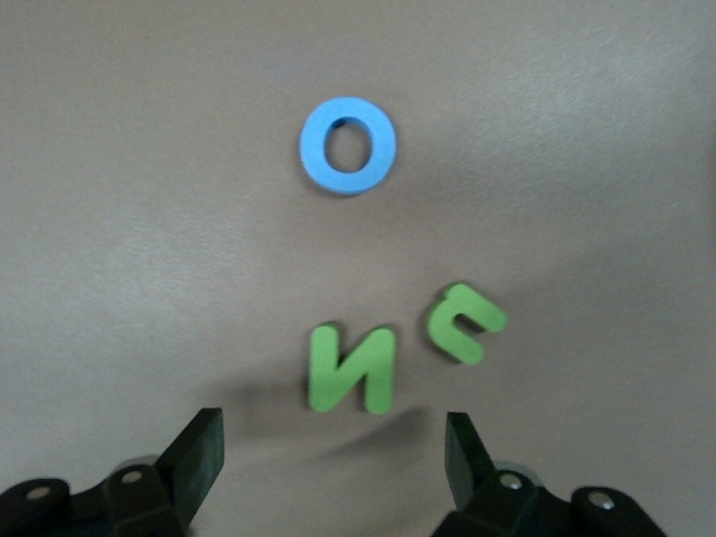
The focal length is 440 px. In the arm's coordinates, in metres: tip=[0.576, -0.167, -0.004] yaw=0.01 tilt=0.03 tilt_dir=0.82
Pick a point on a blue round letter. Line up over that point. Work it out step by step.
Blue round letter: at (339, 111)
Spot straight below the gripper: (334, 434)
Error right in the image ≈ 0.005 m
Error up in the image ≈ 0.118 m
Image right, in the arm's axes = (cos(yaw), sin(yaw)) = (cos(0.01), sin(0.01)) = (1.000, 0.010)
Image up, in the arm's axes = (-sin(yaw), cos(yaw)) = (-0.010, 1.000)
Move = error right × image right + error up × image up = 0.005 × (1.000, 0.010) + 0.118 × (-0.010, 1.000) = (0.004, 0.118) m
Goal = tip + move = (0.576, -0.167) + (0.004, 0.118) = (0.580, -0.049) m
Length of the move = √(0.004² + 0.118²) = 0.118 m
Lined up to begin with (within 0.02 m)? 0.118 ≥ 0.02, so no
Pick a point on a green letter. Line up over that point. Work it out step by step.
Green letter: at (331, 379)
Spot straight below the gripper: (334, 434)
Error right in the image ≈ 0.000 m
Error up in the image ≈ 0.024 m
Image right, in the arm's axes = (cos(yaw), sin(yaw)) = (cos(0.01), sin(0.01)) = (1.000, 0.010)
Image up, in the arm's axes = (-sin(yaw), cos(yaw)) = (-0.010, 1.000)
Move = error right × image right + error up × image up = 0.000 × (1.000, 0.010) + 0.024 × (-0.010, 1.000) = (0.000, 0.024) m
Goal = tip + move = (0.576, -0.167) + (0.000, 0.024) = (0.576, -0.143) m
Length of the move = √(0.000² + 0.024²) = 0.024 m
Lined up to begin with (within 0.02 m)? 0.024 ≥ 0.02, so no
